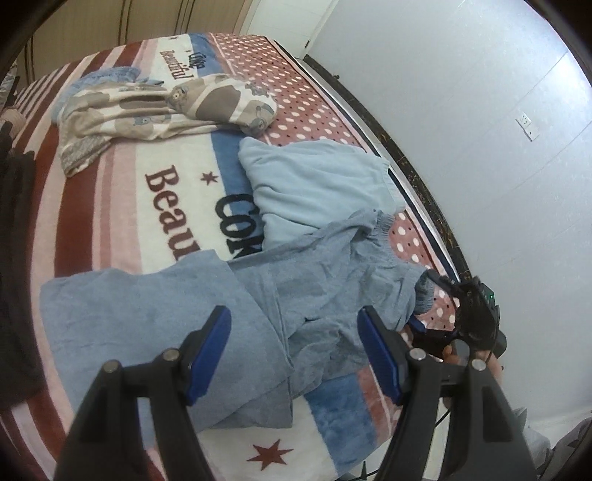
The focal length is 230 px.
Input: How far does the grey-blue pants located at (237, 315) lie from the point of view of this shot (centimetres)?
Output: 24.0cm
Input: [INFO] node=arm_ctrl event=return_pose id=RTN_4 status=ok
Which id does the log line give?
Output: RTN_4
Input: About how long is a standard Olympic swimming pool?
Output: 50 metres
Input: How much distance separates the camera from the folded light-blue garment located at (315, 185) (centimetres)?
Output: 33.7cm
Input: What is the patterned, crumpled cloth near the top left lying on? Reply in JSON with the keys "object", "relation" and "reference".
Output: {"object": "patterned crumpled cloth", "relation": "on", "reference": "bedspread"}
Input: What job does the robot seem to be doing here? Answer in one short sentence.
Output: It seems to be folding clothes on a bed.
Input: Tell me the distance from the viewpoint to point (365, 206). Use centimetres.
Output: 36.3cm
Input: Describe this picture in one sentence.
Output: A gripper camera looks down at several garments lying on a striped and dotted bedspread beside a pale wall, with another gripper at the right holding one of them.
